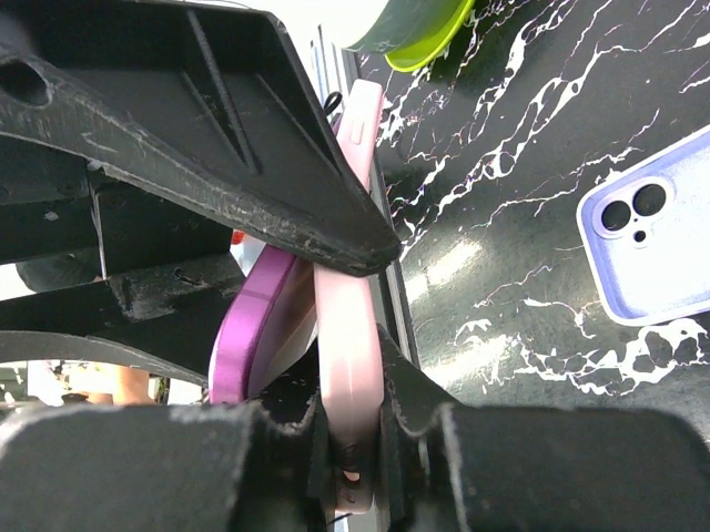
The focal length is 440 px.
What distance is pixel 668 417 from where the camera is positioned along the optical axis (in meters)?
0.033

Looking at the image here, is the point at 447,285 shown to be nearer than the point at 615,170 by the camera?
No

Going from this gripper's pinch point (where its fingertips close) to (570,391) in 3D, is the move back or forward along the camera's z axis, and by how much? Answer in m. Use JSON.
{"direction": "forward", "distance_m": 0.093}

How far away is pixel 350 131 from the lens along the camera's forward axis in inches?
5.50

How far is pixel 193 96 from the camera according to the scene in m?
0.108

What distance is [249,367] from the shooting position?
0.286ft

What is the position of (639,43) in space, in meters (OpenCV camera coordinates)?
(0.150, -0.121, 0.229)

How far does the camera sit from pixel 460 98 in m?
0.353

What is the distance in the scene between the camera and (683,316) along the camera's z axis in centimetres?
19.7

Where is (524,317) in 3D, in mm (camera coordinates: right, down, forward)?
(105, 30, 276)

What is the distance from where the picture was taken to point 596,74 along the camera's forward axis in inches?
9.82

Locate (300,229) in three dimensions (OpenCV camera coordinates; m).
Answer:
(-0.013, -0.009, 0.092)

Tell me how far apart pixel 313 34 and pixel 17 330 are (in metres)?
0.657

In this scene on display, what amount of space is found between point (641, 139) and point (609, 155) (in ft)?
0.058

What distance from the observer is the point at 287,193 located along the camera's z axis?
97 millimetres

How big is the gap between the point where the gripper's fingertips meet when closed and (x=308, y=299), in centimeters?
3.8

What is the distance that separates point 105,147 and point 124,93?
20 mm

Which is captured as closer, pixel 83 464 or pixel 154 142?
pixel 83 464

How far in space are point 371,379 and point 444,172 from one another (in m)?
0.308

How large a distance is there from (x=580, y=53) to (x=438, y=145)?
132mm

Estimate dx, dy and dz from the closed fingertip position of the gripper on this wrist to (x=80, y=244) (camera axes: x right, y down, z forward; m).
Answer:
(-0.102, -0.029, 0.011)

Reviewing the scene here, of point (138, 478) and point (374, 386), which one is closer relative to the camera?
point (138, 478)

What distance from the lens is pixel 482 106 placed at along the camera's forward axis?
13.01 inches

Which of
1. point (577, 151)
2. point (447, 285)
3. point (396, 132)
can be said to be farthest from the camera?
point (396, 132)

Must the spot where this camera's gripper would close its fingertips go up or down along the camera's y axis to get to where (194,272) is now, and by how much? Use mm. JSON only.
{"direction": "up", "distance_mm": 19}

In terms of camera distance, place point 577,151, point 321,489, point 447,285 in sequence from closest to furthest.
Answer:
point 321,489, point 577,151, point 447,285

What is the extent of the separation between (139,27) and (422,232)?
0.297 metres
